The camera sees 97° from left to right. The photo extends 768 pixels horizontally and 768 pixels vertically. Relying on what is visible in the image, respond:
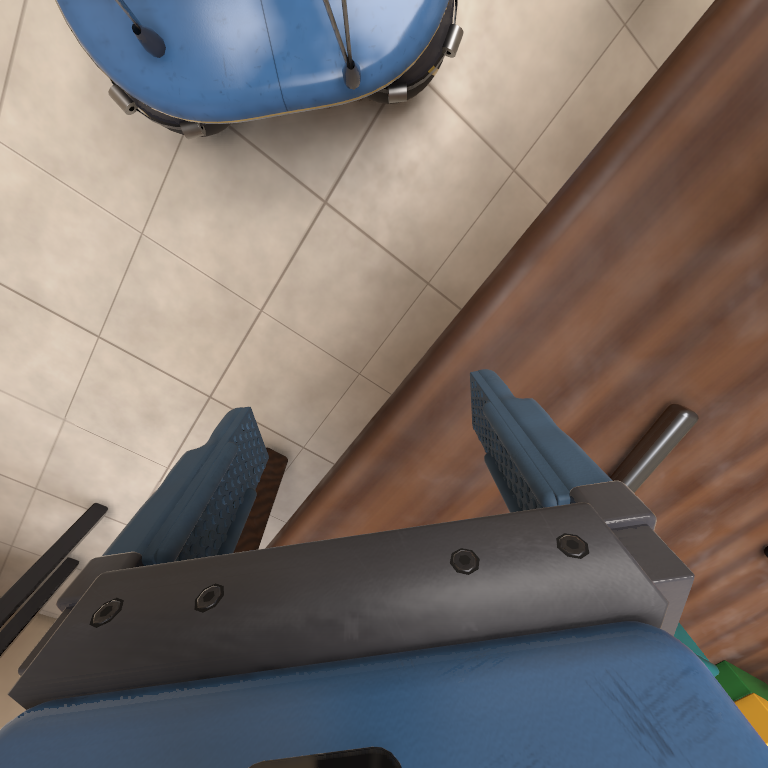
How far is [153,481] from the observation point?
3.734 feet

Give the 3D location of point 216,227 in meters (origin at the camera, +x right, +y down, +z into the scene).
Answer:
(-0.407, -0.380, 0.827)

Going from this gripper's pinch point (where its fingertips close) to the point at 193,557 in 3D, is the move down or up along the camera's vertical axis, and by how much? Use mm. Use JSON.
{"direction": "down", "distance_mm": 34}

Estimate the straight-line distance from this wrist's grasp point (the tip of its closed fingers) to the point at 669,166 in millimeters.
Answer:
210

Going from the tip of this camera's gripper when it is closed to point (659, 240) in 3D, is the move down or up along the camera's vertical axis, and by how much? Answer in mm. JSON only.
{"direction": "up", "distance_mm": 98}

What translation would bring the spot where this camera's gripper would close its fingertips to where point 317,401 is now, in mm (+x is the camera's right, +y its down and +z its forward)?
(-194, 39, 886)

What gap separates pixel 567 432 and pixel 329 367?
802 mm

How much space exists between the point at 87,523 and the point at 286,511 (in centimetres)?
61.7

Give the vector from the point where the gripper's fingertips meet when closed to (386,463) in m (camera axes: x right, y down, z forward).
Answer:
(0.010, 0.046, 0.105)

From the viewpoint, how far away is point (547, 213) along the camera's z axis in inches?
7.83

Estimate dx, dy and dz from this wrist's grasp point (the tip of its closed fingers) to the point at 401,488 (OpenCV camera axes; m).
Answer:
(0.022, 0.068, 0.116)

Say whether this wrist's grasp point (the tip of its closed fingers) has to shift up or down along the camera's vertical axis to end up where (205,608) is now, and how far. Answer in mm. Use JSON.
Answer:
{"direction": "down", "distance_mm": 22}

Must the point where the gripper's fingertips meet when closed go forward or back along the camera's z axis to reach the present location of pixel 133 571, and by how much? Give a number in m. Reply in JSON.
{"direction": "back", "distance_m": 0.088}

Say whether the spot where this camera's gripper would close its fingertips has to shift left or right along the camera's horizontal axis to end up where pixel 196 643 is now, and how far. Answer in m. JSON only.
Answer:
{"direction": "left", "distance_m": 0.019}

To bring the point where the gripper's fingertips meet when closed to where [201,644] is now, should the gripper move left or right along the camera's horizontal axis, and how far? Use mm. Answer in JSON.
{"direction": "left", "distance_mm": 19}

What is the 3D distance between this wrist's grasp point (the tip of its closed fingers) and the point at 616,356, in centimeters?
18.4

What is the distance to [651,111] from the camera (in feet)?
0.569

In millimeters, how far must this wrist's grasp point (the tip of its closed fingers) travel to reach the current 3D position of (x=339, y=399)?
897

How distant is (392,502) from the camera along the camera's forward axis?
0.274 meters

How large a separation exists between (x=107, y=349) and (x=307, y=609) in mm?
1173
